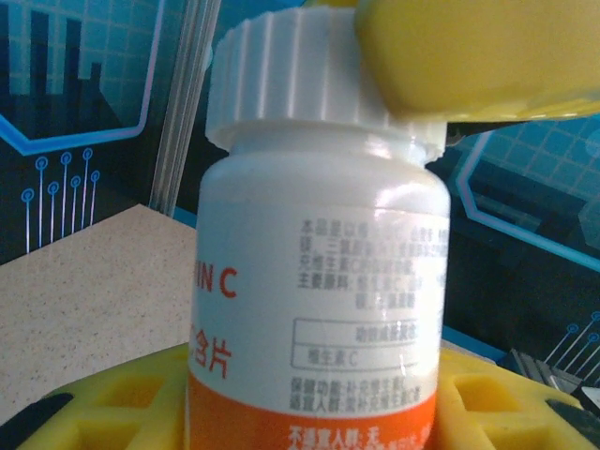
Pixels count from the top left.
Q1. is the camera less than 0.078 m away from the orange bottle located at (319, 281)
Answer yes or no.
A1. yes

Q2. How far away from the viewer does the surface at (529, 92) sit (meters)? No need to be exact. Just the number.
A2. 0.04

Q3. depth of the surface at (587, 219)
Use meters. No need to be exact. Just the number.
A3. 0.57

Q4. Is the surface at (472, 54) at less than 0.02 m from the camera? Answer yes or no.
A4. no

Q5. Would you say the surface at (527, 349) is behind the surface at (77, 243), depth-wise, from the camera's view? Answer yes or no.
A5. yes

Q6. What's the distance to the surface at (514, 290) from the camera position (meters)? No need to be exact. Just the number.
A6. 0.63

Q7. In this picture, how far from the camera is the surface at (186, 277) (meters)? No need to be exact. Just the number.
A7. 0.55

